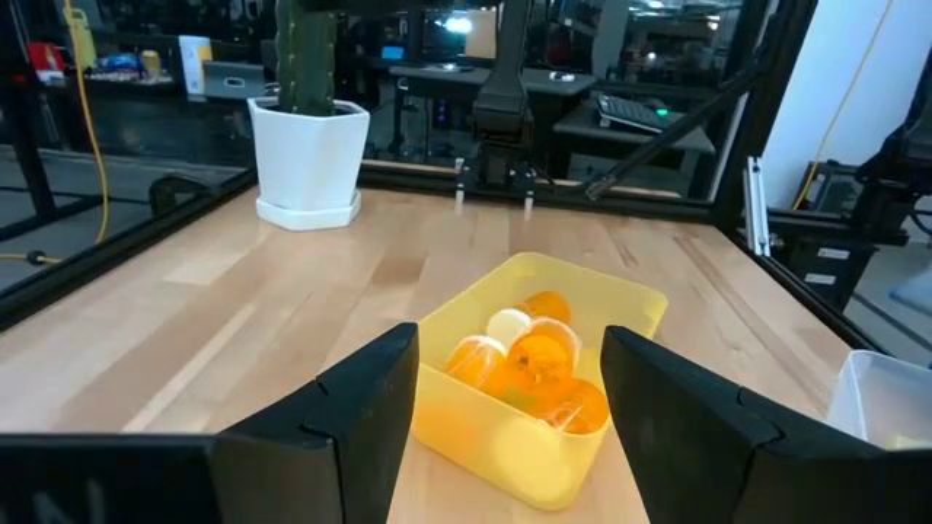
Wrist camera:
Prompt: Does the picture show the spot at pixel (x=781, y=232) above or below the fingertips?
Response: In the picture, the spot at pixel (x=781, y=232) is above the fingertips.

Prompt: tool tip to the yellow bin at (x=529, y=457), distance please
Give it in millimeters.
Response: About 159mm straight-line.

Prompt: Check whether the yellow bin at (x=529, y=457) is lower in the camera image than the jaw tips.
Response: Yes.

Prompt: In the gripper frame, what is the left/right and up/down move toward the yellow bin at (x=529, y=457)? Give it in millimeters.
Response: It's 20mm to the right and 122mm down.

